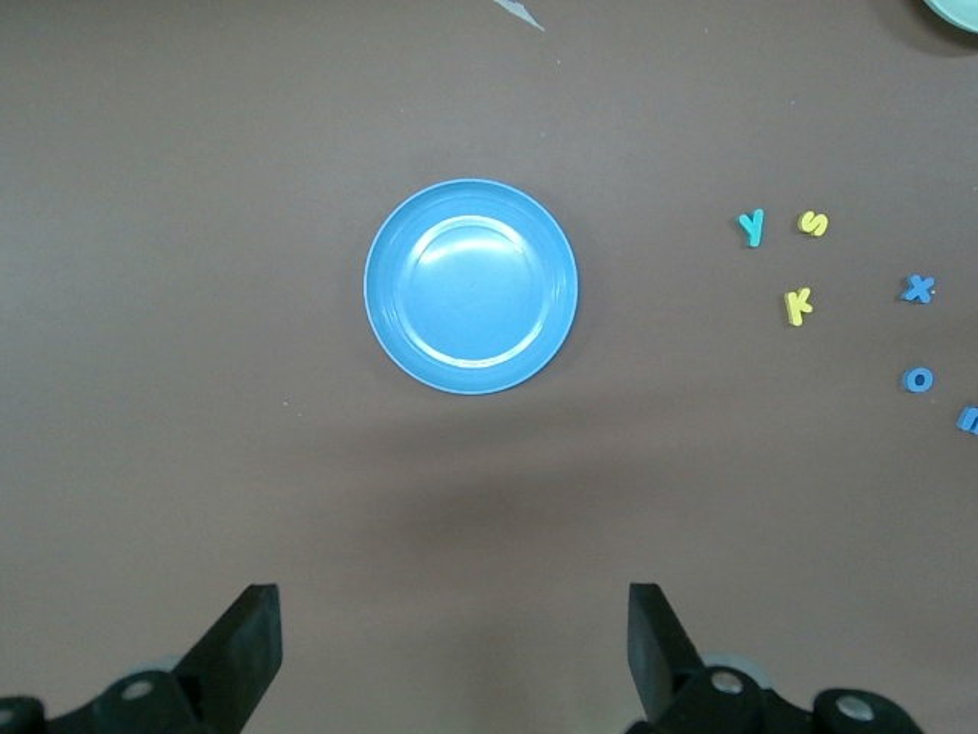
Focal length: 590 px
**Question:** Ignoring left-right and up-down, how far ahead of the fingers along the tool axis is the blue plate @ (469,279)?
**Answer:** approximately 40.8 cm

